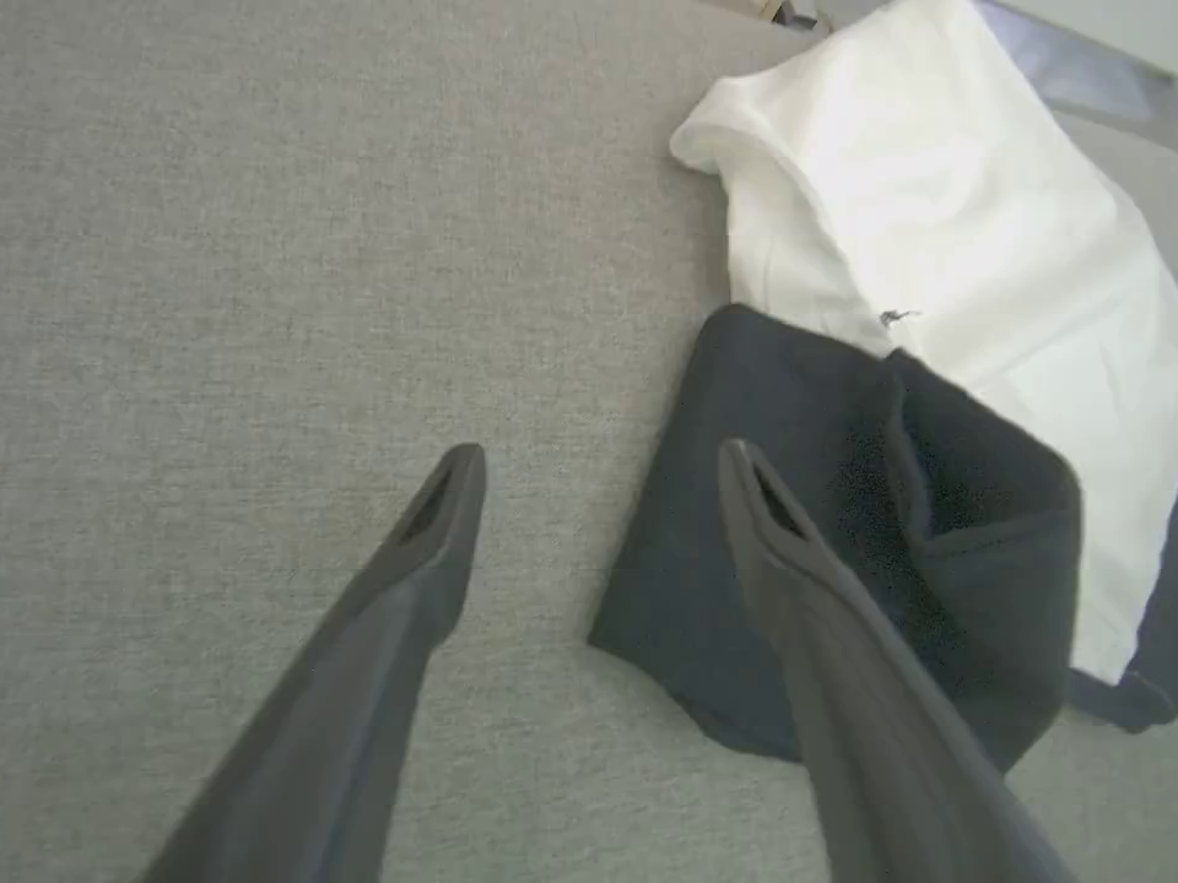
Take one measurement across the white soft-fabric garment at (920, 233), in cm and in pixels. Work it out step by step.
True size ~ 27.0 cm
Opposite edges: (783, 64), (1165, 536)
Size in pixels = sqrt((1165 - 783)**2 + (536 - 64)**2) = 607 px
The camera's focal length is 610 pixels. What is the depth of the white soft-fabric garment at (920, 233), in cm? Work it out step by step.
Depth = focal length * true size / size in pixels = 610 * 27.0 / 607 = 27.1 cm
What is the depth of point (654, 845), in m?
0.161
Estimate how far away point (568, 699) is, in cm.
16.4
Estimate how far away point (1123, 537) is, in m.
0.250
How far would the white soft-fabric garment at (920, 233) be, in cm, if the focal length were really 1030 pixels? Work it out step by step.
Depth = focal length * true size / size in pixels = 1030 * 27.0 / 607 = 45.8 cm
